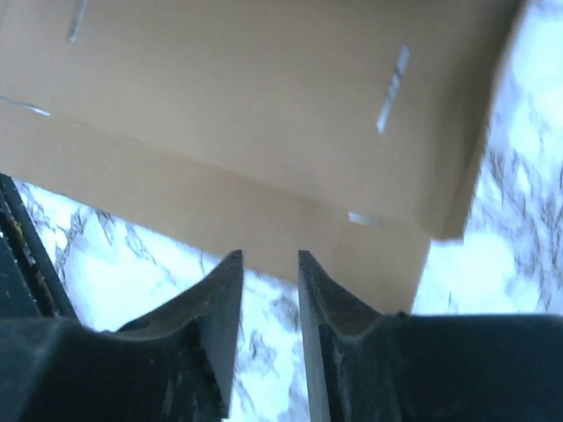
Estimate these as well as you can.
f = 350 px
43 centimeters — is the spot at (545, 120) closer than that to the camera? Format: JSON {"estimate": true}
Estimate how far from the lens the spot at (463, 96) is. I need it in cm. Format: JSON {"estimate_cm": 22.8}
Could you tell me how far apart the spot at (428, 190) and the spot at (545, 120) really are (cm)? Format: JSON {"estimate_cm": 8.5}
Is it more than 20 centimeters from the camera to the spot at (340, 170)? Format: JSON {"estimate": true}
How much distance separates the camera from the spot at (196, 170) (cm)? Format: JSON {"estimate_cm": 25.9}
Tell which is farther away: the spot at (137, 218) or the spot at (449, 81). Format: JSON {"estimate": "spot at (137, 218)"}
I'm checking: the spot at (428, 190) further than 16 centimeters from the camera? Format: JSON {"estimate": true}
